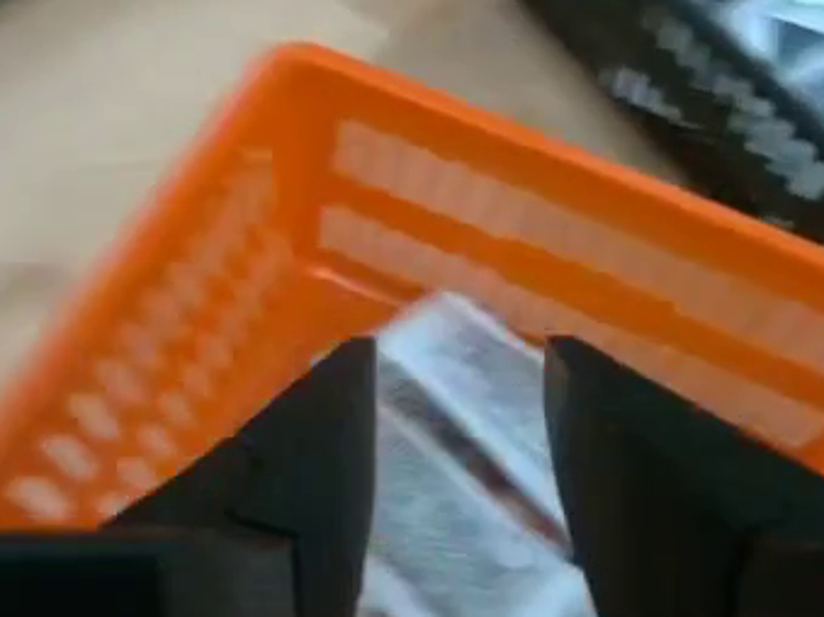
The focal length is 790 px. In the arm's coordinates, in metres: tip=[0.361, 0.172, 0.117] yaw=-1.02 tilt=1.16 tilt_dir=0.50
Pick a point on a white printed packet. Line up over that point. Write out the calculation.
White printed packet: pixel (467, 380)
Going straight down, the gripper lands at: (416, 543)
Offset right in the picture ~ 0.009 m
Offset up in the picture ~ 0.031 m
Picture right, in the arm's axes = (cos(yaw), sin(yaw)) = (cos(-1.02), sin(-1.02)) = (0.523, -0.852)
Picture up, in the arm's axes = (-sin(yaw), cos(yaw)) = (0.852, 0.523)
Move = offset right * picture right + offset up * picture up = 0.009 * (0.523, -0.852) + 0.031 * (0.852, 0.523) = (0.031, 0.009) m
Goal = tip + move = (0.361, 0.172) + (0.031, 0.009) = (0.392, 0.181) m
Length of the move = sqrt(0.031**2 + 0.009**2) = 0.032 m
Lined up already (within 0.02 m)? 0.032 >= 0.02, so no
